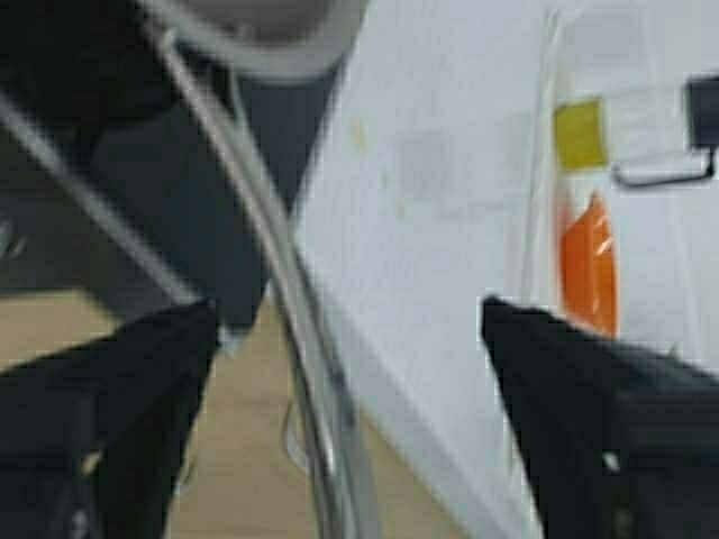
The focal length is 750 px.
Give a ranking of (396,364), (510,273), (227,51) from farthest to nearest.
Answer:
(510,273), (396,364), (227,51)

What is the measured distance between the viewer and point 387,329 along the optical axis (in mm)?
415

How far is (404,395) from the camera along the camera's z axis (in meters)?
0.442

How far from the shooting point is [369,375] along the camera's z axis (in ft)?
1.420

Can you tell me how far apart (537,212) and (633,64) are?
0.288 m

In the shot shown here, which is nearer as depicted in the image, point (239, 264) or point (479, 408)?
point (239, 264)

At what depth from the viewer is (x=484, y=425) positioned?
54.1 centimetres

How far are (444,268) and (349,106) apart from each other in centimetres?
14.4

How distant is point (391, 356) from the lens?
1.383ft

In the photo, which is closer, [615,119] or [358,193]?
[358,193]

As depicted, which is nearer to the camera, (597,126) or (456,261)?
(456,261)

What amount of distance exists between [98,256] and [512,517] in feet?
1.409

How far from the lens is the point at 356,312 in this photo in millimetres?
389

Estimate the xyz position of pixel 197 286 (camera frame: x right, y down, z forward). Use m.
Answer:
(-0.061, -0.005, 0.277)

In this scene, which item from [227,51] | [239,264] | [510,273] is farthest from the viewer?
[510,273]

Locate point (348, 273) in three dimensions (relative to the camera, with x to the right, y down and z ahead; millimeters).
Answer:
(-6, -14, 381)

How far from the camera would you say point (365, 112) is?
0.399m

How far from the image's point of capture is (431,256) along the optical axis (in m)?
0.472

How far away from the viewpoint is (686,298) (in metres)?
1.171

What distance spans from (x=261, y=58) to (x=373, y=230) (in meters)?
0.179

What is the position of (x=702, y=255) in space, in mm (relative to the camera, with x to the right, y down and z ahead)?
(505, -68, 1098)

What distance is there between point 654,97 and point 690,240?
379mm

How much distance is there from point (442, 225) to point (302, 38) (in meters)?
0.238
